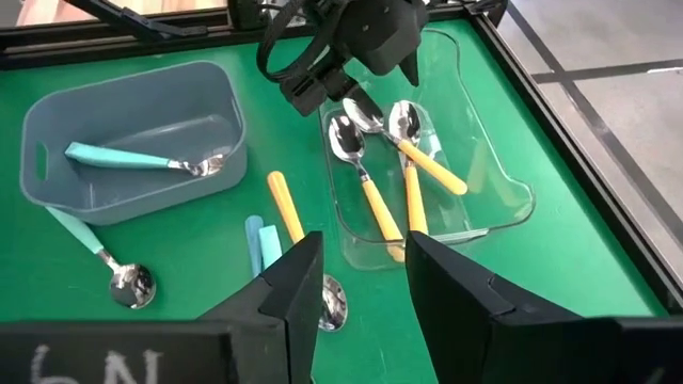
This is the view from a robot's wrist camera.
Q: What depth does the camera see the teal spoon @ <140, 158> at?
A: The depth of the teal spoon @ <140, 158> is 39.6 cm.
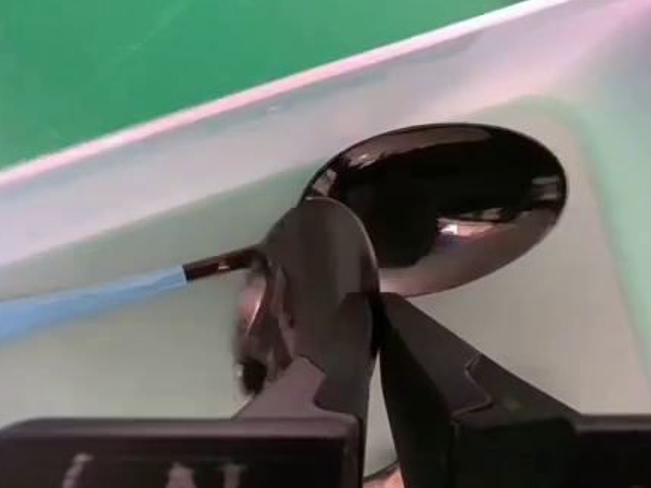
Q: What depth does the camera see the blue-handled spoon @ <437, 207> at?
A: The depth of the blue-handled spoon @ <437, 207> is 11.1 cm.
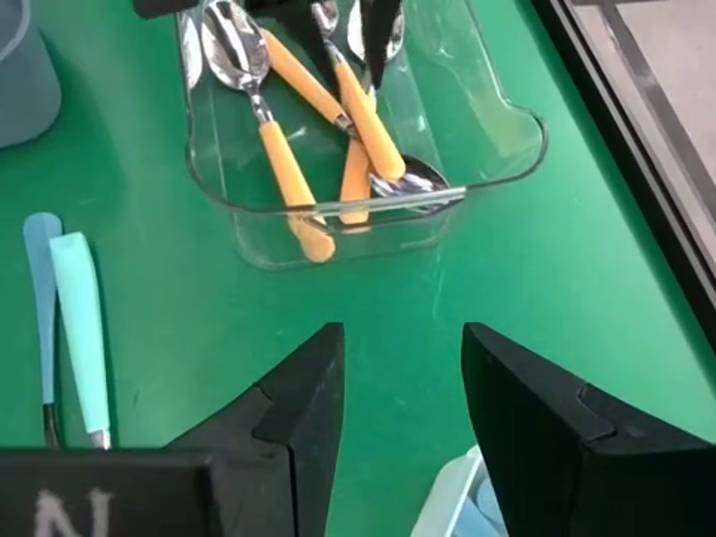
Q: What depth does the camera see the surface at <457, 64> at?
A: The depth of the surface at <457, 64> is 37.8 cm.
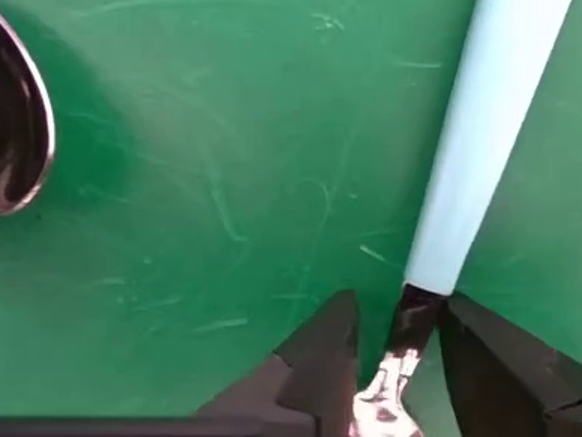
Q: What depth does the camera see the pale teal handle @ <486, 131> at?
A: The depth of the pale teal handle @ <486, 131> is 9.1 cm.
